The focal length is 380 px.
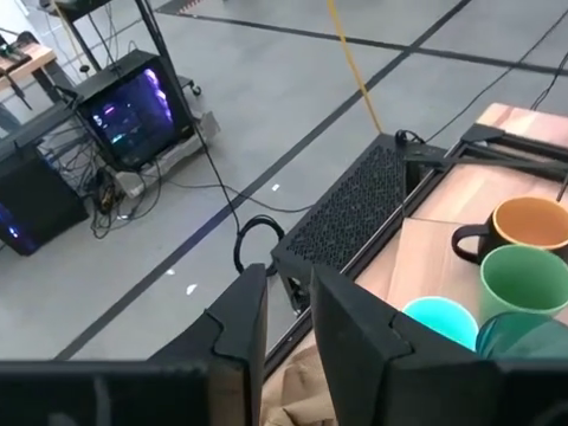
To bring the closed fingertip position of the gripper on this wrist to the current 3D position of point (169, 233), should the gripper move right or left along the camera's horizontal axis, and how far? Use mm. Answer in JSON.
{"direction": "left", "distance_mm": 649}

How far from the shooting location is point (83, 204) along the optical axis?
2.39 m

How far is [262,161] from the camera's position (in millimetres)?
2422

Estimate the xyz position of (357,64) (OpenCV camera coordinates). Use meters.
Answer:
(0.565, -1.153, 3.021)

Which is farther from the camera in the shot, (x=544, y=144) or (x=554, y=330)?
(x=544, y=144)

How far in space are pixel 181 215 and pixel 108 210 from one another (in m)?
0.56

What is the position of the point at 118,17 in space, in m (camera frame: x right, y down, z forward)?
(-1.486, -1.762, 3.318)

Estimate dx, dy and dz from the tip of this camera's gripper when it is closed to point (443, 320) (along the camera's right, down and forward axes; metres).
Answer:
(0.190, 0.110, 0.367)

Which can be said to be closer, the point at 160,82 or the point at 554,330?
the point at 554,330

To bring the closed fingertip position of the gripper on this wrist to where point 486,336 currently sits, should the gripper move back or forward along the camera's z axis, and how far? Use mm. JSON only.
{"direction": "forward", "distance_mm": 274}

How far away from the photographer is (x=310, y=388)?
51.9 centimetres

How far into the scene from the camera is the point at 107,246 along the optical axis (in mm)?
2148

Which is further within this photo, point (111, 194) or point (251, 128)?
point (251, 128)

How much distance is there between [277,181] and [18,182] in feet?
4.83

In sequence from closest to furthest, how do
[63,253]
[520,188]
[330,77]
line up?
[520,188] < [63,253] < [330,77]

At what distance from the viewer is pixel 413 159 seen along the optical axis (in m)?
0.80

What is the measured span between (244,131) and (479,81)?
1.56 metres

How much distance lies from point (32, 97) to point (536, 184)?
2591 millimetres

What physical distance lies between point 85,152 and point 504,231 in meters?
2.59

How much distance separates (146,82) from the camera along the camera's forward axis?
7.033ft

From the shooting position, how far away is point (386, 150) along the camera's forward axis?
1292 mm

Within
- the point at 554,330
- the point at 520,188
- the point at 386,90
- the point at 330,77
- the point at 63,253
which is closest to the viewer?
the point at 554,330

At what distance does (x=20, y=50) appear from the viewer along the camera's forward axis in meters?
2.13

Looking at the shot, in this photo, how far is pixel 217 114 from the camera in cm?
294.1

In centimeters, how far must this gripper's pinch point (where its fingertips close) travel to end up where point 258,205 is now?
205.4

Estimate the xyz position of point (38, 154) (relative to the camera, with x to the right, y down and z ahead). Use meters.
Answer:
(-1.406, -0.336, 2.072)

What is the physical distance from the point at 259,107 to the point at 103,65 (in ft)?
3.77
